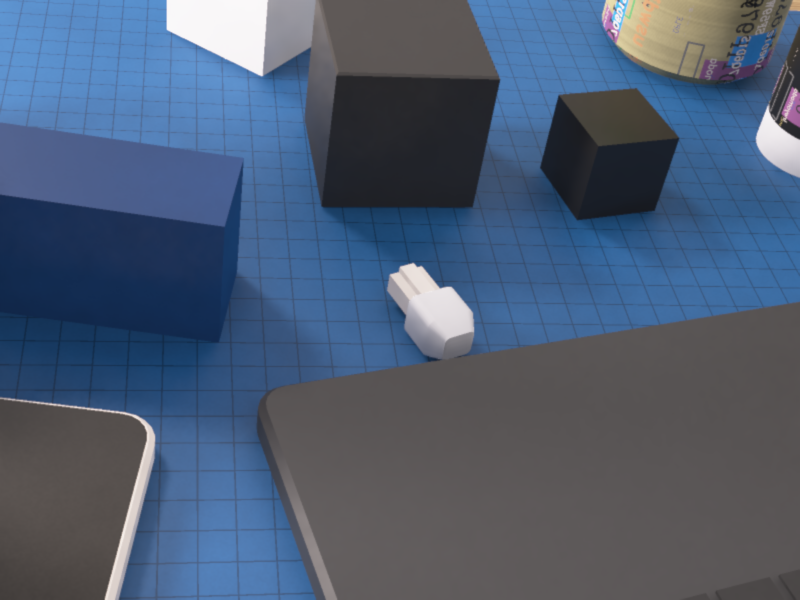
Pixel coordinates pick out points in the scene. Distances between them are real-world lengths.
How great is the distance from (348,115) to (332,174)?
0.024 m

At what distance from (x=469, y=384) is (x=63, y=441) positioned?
0.368 ft

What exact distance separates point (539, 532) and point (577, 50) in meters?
0.275

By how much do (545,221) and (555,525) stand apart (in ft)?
0.478

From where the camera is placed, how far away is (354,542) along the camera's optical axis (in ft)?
0.989

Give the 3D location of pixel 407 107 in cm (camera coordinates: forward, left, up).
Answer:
(39.7, -0.2, 6.3)

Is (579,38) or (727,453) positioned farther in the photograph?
(579,38)

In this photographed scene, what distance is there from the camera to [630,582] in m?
0.303

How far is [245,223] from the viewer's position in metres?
0.408

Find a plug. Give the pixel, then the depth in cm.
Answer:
(432, 313), 36.4 cm

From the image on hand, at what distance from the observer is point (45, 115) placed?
1.439ft

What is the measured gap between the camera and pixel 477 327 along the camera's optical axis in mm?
385

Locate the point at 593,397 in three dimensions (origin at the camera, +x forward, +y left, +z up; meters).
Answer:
(0.351, -0.056, -0.028)

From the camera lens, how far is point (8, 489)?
30.4cm

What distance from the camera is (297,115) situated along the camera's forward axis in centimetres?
46.0

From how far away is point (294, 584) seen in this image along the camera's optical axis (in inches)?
11.98

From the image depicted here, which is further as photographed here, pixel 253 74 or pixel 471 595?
pixel 253 74
